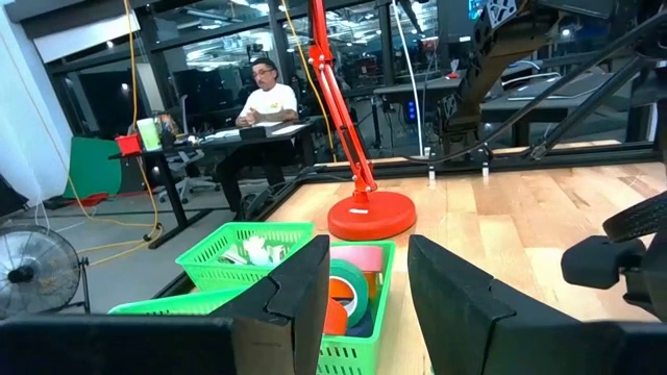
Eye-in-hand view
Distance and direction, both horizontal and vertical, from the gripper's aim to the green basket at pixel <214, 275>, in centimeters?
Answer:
Left: 16 centimetres, then down: 19 centimetres
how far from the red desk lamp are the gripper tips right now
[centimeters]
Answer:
44 centimetres
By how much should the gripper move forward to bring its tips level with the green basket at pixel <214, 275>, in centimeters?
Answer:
26 centimetres
